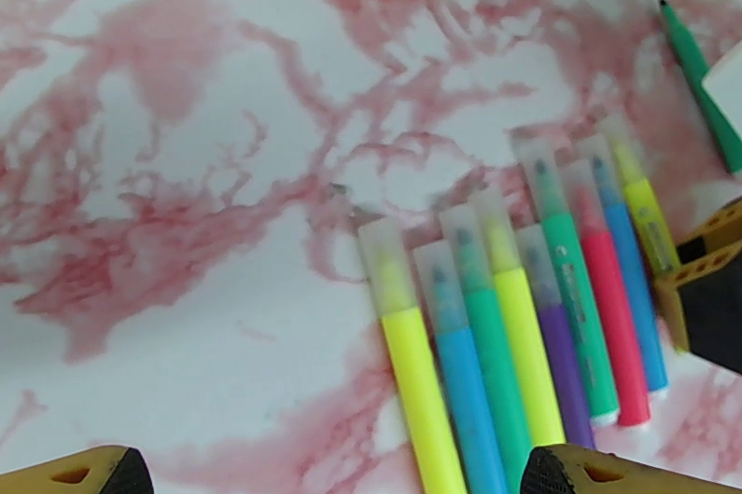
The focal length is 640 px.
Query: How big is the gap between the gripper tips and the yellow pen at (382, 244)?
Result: approx. 154 mm
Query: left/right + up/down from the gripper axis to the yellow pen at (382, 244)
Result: 30 mm right, 53 mm down
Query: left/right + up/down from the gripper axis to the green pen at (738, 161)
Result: 260 mm right, 59 mm down
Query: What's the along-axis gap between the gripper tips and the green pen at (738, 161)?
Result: approx. 217 mm
